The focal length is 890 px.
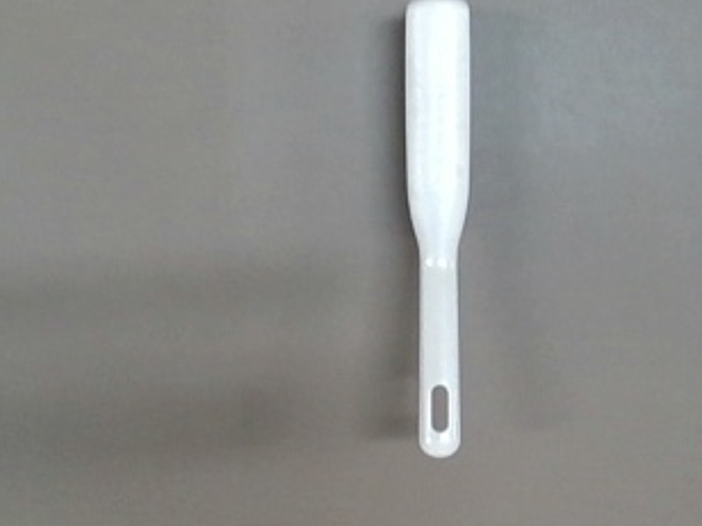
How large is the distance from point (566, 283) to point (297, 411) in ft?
0.667

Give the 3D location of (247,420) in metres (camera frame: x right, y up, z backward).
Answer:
(-0.071, -0.109, -0.610)

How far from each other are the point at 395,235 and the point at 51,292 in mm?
237

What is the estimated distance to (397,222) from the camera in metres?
0.591

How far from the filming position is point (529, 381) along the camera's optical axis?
0.601 meters

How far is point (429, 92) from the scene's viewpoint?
0.530 metres

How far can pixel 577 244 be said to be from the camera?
1.933 ft

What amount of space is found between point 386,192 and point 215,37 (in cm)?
15.0

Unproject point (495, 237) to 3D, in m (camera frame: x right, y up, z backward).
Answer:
(0.097, 0.016, -0.590)

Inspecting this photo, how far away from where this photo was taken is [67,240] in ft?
1.964

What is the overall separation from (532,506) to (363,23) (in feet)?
1.146

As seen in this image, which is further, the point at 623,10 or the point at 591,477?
the point at 591,477

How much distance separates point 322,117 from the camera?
1.915ft

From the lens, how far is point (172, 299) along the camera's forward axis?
60.1cm

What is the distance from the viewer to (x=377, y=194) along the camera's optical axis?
1.933ft
